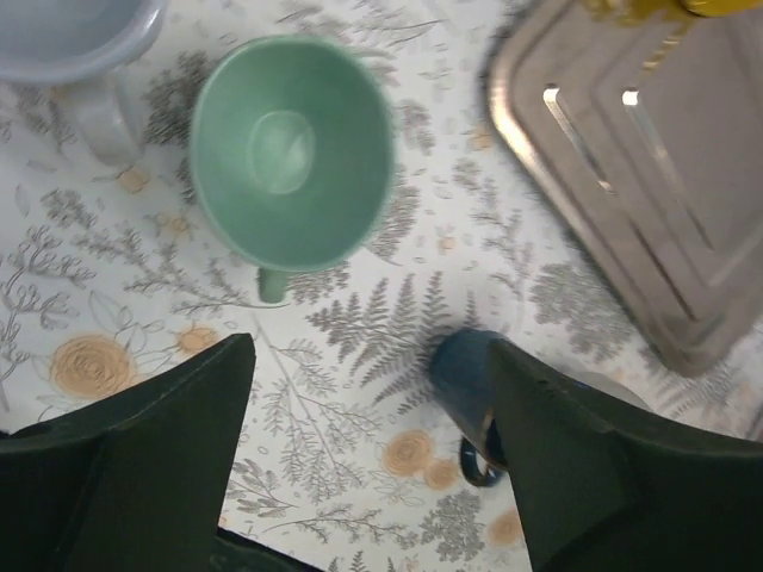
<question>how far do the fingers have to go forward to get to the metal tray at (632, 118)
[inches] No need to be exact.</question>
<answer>roughly 8 inches</answer>
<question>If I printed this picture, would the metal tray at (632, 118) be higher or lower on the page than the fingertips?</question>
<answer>higher</answer>
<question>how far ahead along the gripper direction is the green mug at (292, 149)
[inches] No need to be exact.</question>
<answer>roughly 5 inches</answer>
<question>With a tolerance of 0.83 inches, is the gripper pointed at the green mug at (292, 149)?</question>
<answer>nope</answer>
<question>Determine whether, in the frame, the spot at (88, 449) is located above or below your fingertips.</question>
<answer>below</answer>
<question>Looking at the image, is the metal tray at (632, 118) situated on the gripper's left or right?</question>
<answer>right</answer>
